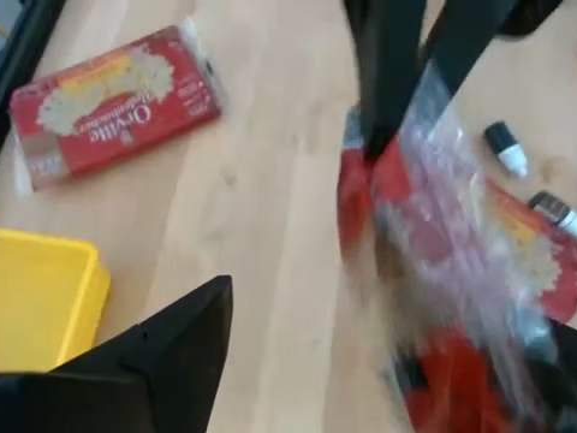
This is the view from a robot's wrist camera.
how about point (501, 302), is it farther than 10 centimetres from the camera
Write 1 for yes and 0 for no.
0
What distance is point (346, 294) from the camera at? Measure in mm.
About 287 millimetres from the camera.
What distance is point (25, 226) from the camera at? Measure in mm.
The depth is 309 millimetres.
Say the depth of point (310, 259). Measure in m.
It's 0.296 metres away.
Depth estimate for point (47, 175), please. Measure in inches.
It's about 11.8 inches away.
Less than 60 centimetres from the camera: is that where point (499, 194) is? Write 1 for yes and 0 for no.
1
